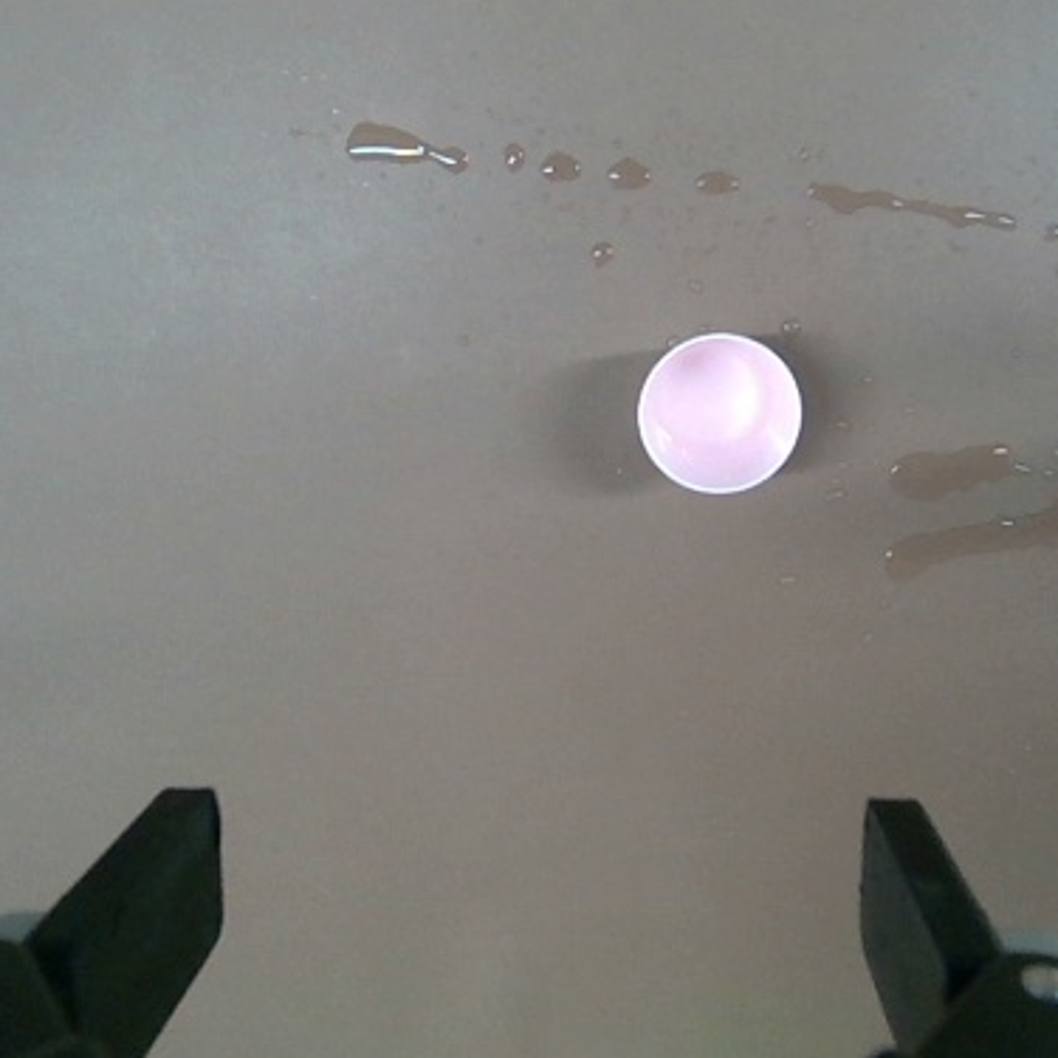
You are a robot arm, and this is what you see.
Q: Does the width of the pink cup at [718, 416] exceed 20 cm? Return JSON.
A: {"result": false}
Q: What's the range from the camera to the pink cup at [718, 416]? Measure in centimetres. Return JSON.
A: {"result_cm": 58.9}
